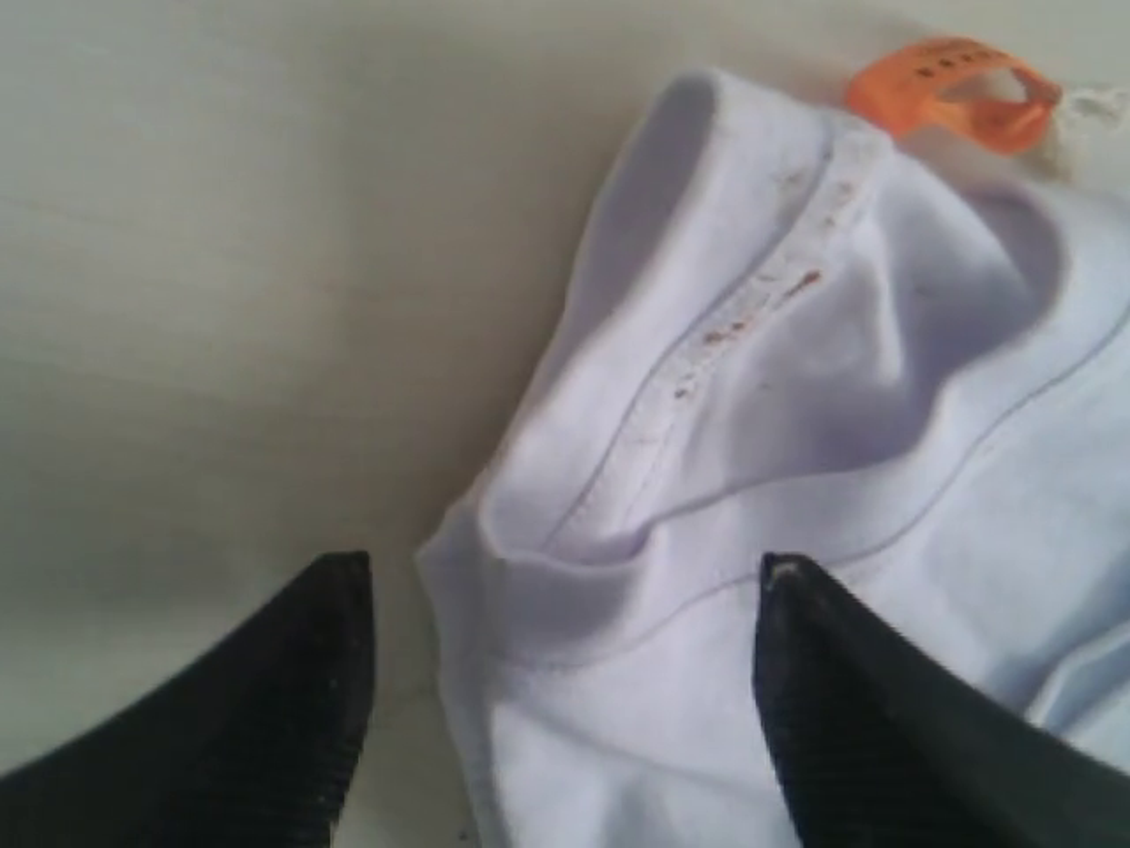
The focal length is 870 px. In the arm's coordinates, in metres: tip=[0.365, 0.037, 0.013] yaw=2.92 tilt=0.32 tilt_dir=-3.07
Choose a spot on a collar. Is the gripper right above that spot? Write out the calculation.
Collar: at (777, 285)
Going straight down, the gripper lands at: (536, 557)
Error right in the image ≈ 0.040 m
Error up in the image ≈ 0.041 m
Image right, in the arm's axes = (cos(yaw), sin(yaw)) = (cos(2.92), sin(2.92)) = (-0.976, 0.220)
Image up, in the arm's axes = (-sin(yaw), cos(yaw)) = (-0.220, -0.976)
Move = error right × image right + error up × image up = 0.040 × (-0.976, 0.220) + 0.041 × (-0.220, -0.976) = (-0.048, -0.031) m
Target = tip + move = (0.365, 0.037) + (-0.048, -0.031) = (0.317, 0.006) m
Distance to move = √((-0.048)² + (-0.031)²) = 0.057 m
Lined up (within 0.02 m)? 0.057 ≥ 0.02, so no
